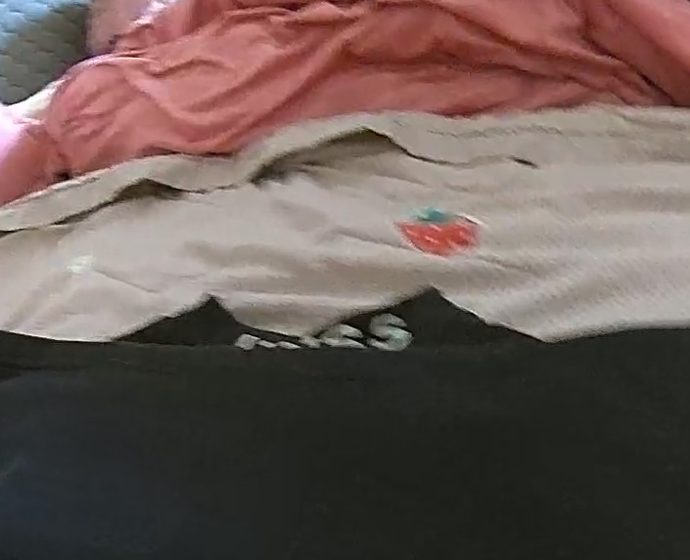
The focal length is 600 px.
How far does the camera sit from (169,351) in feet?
0.948

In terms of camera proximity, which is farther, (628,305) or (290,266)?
(290,266)

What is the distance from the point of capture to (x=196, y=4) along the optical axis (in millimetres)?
680

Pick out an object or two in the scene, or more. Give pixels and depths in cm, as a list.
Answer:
- folded black garment (324, 546): 18.3 cm

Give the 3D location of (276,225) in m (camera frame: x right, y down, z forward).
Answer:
(-0.051, -0.041, 0.441)

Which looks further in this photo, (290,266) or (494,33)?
(494,33)

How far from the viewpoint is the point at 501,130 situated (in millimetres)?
477

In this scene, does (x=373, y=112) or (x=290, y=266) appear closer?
(x=290, y=266)

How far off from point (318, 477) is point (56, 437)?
135mm

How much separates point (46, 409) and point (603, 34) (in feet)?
1.697

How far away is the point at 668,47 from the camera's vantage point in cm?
43.1

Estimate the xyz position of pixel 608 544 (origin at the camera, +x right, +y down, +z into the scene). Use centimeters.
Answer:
(7.8, 7.8, 15.4)

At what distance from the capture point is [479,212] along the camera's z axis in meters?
0.395

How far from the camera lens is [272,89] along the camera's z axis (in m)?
0.558

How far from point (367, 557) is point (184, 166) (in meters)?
0.464

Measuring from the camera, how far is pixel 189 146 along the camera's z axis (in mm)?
568

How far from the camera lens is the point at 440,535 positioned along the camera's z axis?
176 mm

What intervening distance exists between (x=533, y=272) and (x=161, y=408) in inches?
8.10
